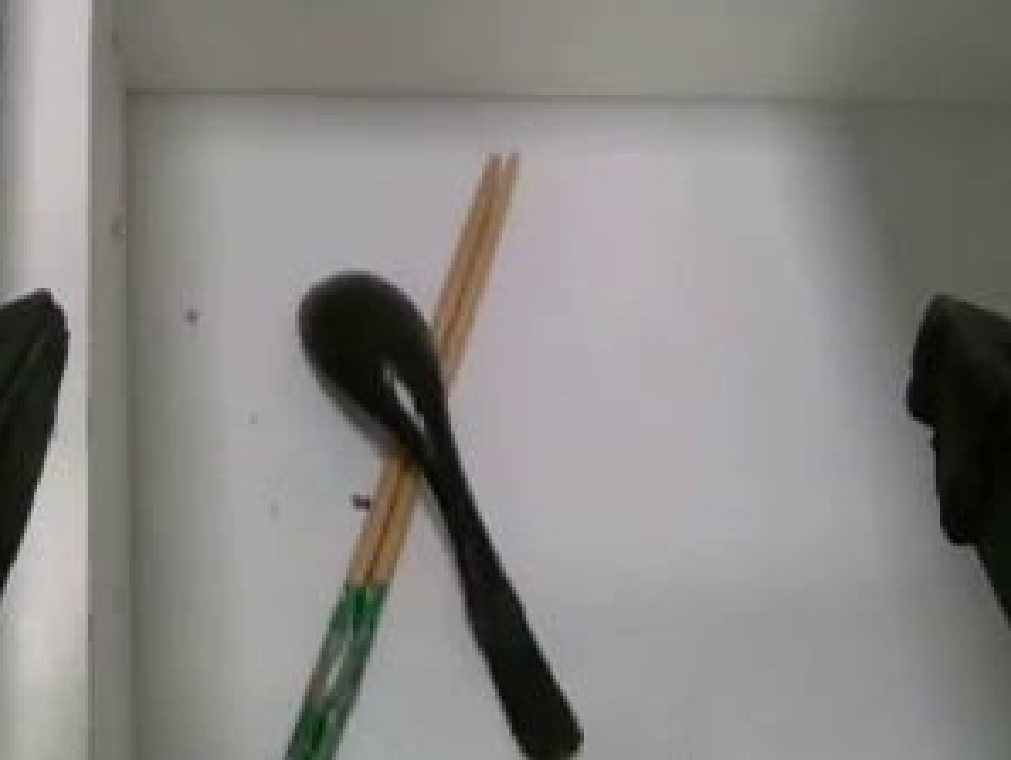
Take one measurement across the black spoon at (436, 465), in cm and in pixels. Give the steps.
True size ≈ 16.0 cm
Opposite edges: (333, 276), (582, 735)
Size in the image = √((582 − 333)² + (735 − 276)²) = 522 px
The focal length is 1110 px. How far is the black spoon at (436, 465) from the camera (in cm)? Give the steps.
Depth = focal length × true size / size in the image = 1110 × 16.0 / 522 = 34.0 cm
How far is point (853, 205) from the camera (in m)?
0.410
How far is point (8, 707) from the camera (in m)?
0.175
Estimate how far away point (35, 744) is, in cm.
17.4
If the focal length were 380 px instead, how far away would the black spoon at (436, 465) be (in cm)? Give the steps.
Depth = focal length × true size / size in the image = 380 × 16.0 / 522 = 11.6 cm
